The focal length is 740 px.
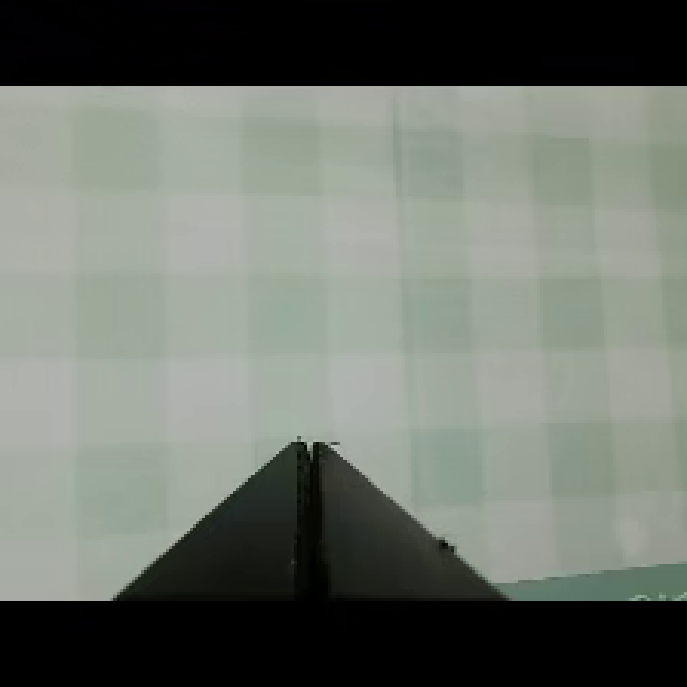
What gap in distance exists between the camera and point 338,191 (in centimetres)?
37.3

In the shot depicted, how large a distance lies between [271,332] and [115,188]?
0.10m

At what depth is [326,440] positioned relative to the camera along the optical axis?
354mm

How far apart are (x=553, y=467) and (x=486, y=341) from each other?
7.4cm

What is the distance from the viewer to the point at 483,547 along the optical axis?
36.8 cm

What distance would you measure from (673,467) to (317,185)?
245mm

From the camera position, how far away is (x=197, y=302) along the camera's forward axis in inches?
13.67

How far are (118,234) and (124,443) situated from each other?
0.316 ft

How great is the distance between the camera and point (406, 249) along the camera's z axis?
14.88 inches

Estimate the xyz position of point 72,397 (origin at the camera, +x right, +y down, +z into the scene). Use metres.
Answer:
(-0.110, 0.019, 0.327)

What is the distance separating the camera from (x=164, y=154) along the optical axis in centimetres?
35.1

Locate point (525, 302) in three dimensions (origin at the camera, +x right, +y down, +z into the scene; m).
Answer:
(0.109, -0.028, 0.392)

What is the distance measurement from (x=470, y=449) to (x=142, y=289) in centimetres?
17.9

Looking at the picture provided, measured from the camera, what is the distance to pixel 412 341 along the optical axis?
1.222 ft

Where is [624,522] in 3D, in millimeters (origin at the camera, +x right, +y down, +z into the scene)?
(161, 89, 390)

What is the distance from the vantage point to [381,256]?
37.4cm

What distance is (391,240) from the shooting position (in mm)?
377

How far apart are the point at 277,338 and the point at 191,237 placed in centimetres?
6.3
